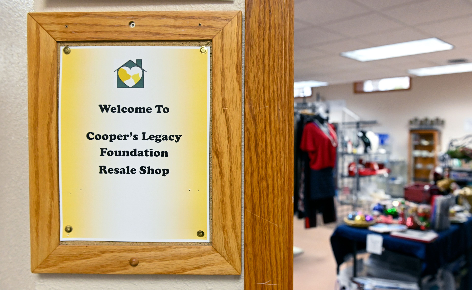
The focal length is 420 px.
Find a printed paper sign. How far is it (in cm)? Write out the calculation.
Position in the image: (135, 144)
Endpoints: (133, 46), (135, 240)
Apparent size = √((135 - 133)² + (240 - 46)²) = 194 px
Actual size ≈ 28.1 cm
Distance = focal length × actual size / apparent size = 420 × 28.1 / 194 = 60.8 cm
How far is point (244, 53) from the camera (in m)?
0.614
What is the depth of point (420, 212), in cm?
224.1
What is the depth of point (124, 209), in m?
0.616
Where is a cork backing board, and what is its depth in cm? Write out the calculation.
Position in the image: (211, 129)
Endpoints: (138, 42), (161, 244)
Apparent size = √((161 - 138)² + (244 - 42)²) = 203 px
Actual size ≈ 29.6 cm
Distance = focal length × actual size / apparent size = 420 × 29.6 / 203 = 61.2 cm
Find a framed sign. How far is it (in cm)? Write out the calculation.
Position in the image: (135, 141)
Endpoints: (131, 13), (137, 273)
Apparent size = √((137 - 131)² + (273 - 13)²) = 260 px
Actual size ≈ 37.7 cm
Distance = focal length × actual size / apparent size = 420 × 37.7 / 260 = 60.9 cm
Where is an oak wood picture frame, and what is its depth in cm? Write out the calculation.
Position in the image: (220, 156)
Endpoints: (131, 12), (140, 273)
Apparent size = √((140 - 131)² + (273 - 12)²) = 261 px
Actual size ≈ 37.6 cm
Distance = focal length × actual size / apparent size = 420 × 37.6 / 261 = 60.5 cm
